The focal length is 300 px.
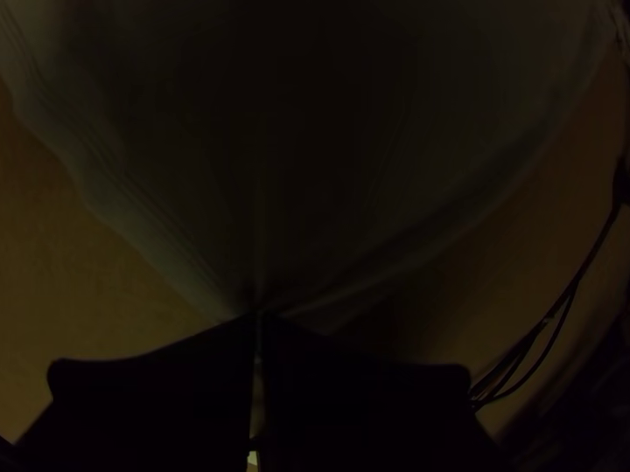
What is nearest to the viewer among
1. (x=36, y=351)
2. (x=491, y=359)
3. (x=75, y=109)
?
(x=75, y=109)

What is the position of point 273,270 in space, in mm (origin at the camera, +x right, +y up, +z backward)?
(-14, -12, -101)

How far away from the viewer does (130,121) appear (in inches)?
2.77

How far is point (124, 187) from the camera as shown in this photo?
7.7 cm

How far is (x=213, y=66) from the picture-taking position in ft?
0.234

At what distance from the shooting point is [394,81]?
0.087m

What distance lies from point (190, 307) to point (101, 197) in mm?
50

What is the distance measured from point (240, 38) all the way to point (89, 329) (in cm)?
12.4

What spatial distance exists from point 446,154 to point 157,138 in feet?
0.322

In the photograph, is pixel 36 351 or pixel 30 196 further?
pixel 36 351

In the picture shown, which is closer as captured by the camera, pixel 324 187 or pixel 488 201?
pixel 324 187

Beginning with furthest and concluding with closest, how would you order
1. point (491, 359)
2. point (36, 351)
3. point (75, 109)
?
point (491, 359) > point (36, 351) > point (75, 109)

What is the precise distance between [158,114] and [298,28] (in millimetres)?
48

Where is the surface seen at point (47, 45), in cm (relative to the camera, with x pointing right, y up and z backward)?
(-7.5, 5.9, -4.9)

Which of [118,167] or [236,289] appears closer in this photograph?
[118,167]

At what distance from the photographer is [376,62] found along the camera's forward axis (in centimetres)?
8.3

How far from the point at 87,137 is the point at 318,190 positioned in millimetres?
74

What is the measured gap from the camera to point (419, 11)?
79 millimetres

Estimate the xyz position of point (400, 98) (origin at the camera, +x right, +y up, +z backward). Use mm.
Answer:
(30, 45, -90)

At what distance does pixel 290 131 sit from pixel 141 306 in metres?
0.083

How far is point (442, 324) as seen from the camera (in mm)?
144

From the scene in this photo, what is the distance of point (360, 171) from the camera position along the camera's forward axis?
0.096 metres

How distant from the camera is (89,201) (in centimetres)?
7.8
